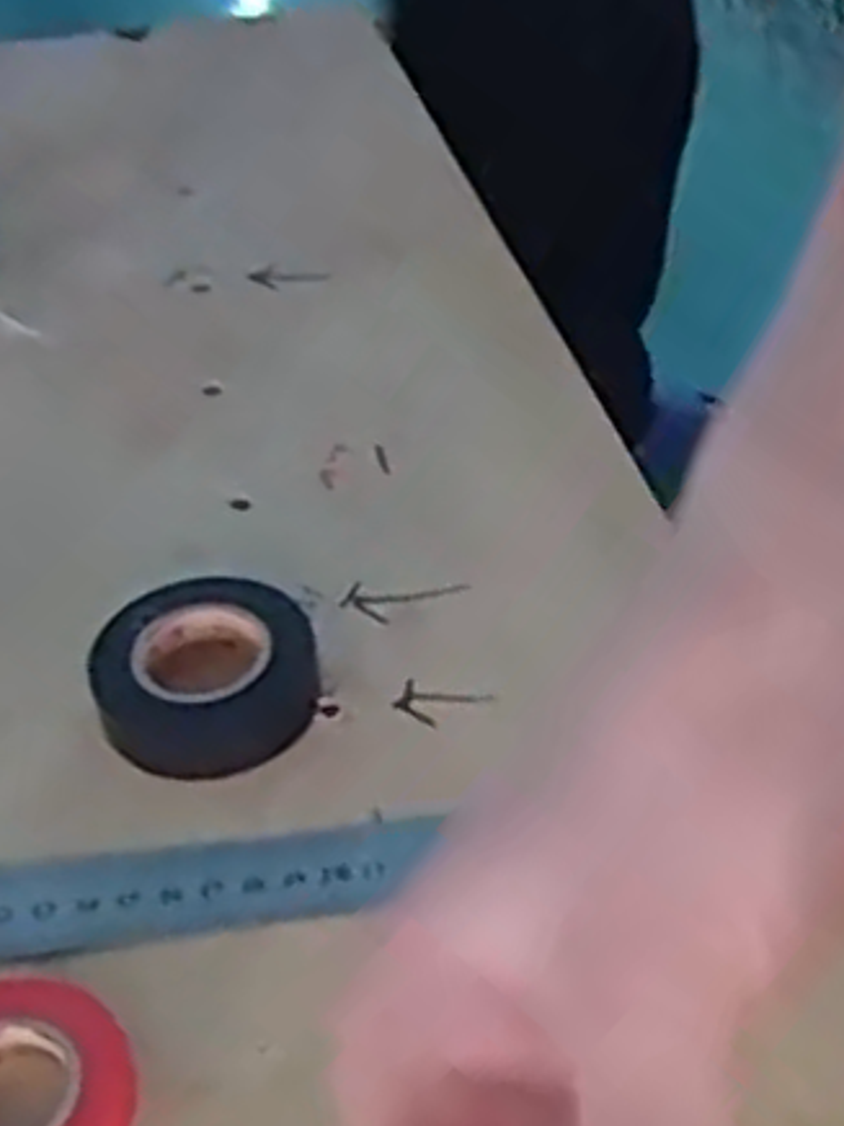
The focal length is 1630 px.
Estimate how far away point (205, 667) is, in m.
0.436
